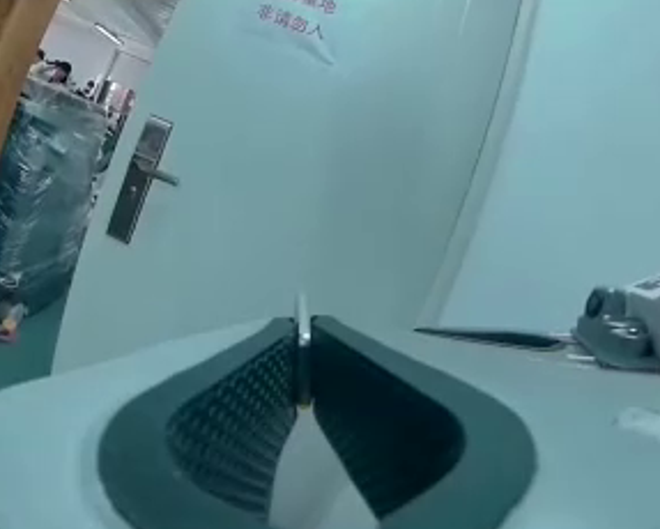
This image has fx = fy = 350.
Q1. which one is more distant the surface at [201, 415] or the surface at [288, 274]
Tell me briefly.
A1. The farther one is the surface at [288, 274].

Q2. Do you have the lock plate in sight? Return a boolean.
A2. true

